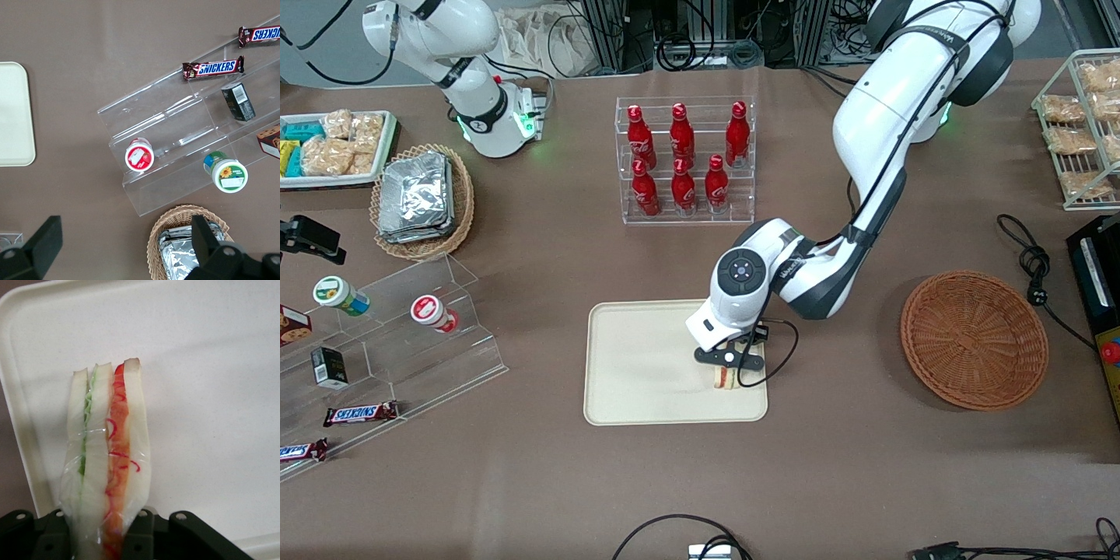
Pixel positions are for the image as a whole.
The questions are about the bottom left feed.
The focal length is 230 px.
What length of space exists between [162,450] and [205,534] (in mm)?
109

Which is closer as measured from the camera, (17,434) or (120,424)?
(120,424)

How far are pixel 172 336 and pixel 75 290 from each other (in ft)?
0.279

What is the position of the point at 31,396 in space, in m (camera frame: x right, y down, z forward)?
(-0.090, -0.019, 0.182)

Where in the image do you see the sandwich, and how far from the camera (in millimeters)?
(107, 454), 111 millimeters

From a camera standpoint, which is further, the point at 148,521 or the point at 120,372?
the point at 120,372

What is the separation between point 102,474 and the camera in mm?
105

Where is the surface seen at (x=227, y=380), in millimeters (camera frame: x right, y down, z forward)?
(73, -33, 195)

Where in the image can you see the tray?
(217, 396)

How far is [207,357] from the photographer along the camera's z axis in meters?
0.191

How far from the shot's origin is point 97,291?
17.7 cm

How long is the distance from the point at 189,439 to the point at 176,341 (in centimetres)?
8.3

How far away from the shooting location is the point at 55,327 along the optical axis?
177 mm

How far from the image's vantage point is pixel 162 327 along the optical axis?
0.185 metres

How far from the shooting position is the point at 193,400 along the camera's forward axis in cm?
19.5

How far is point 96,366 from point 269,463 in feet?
0.567

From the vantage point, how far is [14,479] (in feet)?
0.633

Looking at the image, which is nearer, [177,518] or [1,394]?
[177,518]

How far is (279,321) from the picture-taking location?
7.55 inches
